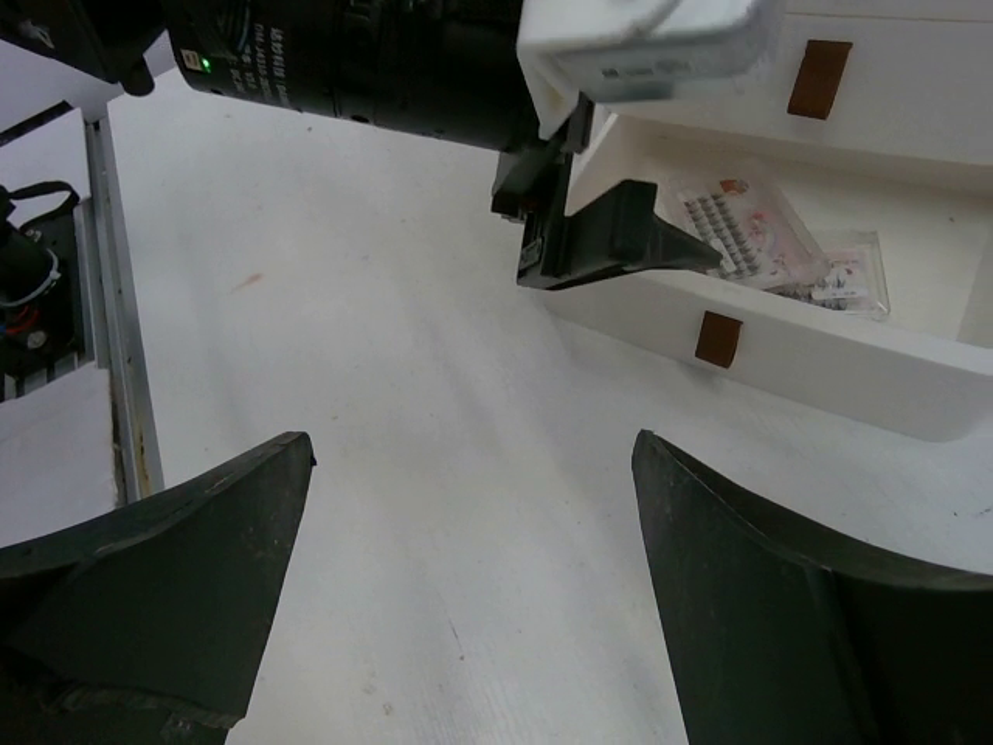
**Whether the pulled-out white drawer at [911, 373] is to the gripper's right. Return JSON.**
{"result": true}

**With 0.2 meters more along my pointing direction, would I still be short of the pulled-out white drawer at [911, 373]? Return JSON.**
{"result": false}

